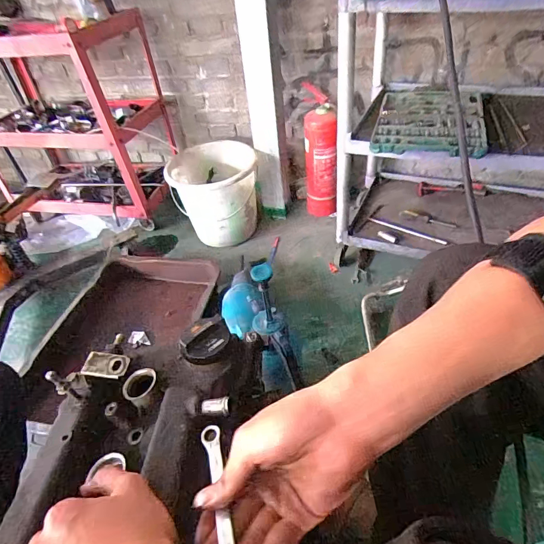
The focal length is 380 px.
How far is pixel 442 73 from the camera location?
4.289 feet

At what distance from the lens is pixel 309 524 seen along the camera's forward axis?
0.24 metres

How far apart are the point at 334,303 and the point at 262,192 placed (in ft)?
1.87

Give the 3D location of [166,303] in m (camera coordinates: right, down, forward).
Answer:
(-0.351, 0.104, 1.252)

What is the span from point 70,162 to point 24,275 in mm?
764

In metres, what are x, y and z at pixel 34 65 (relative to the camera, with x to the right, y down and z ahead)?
(-0.963, -0.838, 1.532)

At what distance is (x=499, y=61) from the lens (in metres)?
1.29

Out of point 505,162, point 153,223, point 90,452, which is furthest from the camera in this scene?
point 153,223

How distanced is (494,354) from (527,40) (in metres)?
1.40

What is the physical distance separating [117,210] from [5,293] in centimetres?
48.0

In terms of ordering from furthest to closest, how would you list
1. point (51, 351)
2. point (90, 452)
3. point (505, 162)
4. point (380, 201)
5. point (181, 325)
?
point (380, 201)
point (181, 325)
point (51, 351)
point (505, 162)
point (90, 452)

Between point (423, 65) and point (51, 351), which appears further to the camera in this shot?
point (423, 65)

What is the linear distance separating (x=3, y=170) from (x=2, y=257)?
3.290 feet

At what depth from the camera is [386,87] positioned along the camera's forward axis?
1.26 m

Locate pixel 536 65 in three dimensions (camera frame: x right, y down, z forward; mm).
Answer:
(858, -668, 1226)

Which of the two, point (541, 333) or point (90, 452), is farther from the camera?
point (90, 452)

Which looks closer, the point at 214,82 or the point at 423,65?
the point at 423,65

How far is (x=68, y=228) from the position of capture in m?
1.70

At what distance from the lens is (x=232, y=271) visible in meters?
1.35

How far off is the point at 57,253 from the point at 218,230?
0.72m

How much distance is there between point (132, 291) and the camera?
4.119ft

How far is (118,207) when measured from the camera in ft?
4.85

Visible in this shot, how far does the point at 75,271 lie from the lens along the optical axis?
138.6 cm
